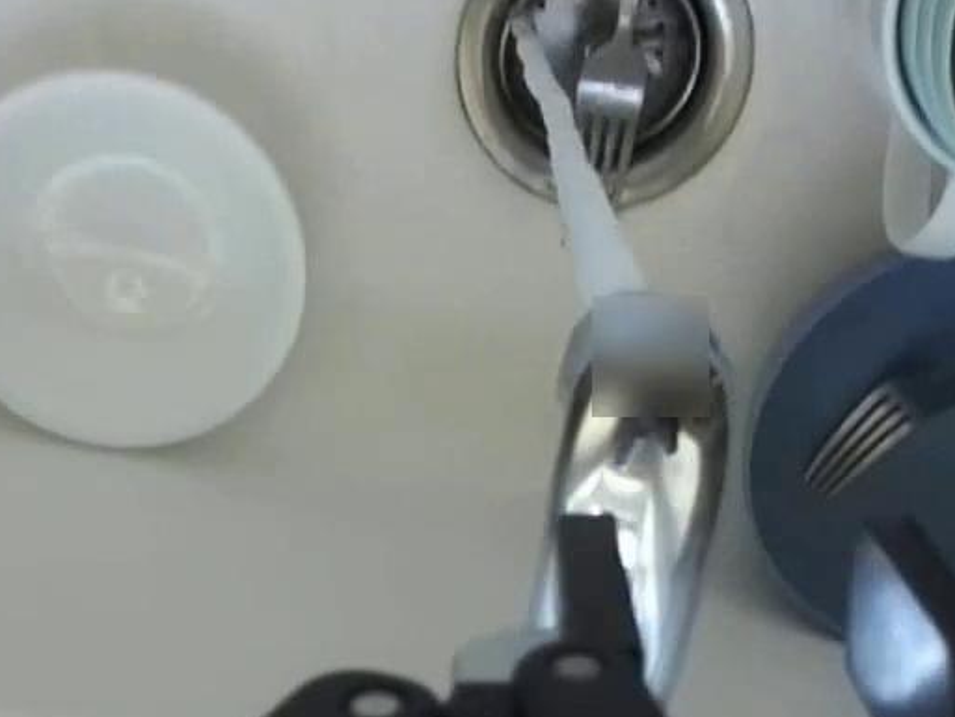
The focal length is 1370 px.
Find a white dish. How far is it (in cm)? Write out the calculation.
Position in the image: (107, 216)
Edge pixels: (113, 71), (113, 446)
Size in pixels = 446 - 71 = 375 px
Real size ≈ 13.6 cm
Depth = focal length × real size / size in pixels = 1370 × 13.6 / 375 = 49.7 cm
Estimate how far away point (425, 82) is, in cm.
51.9
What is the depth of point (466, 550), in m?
0.561
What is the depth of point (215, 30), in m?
0.501
